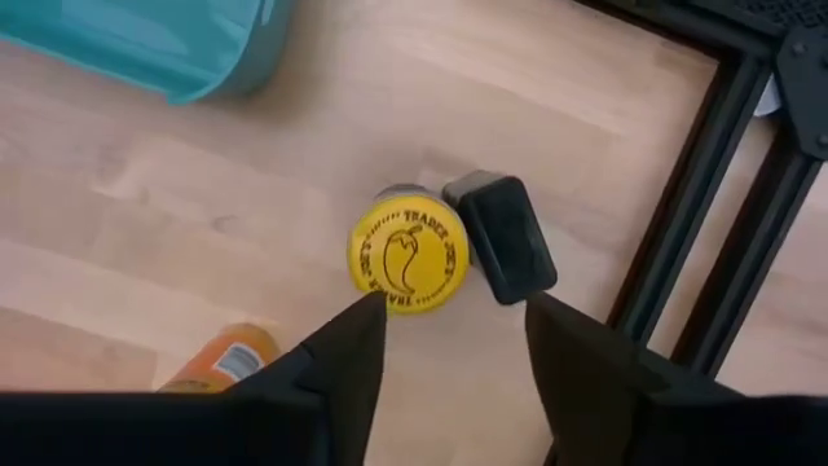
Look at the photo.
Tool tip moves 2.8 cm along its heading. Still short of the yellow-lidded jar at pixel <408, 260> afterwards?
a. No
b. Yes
b
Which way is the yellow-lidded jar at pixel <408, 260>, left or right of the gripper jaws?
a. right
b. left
b
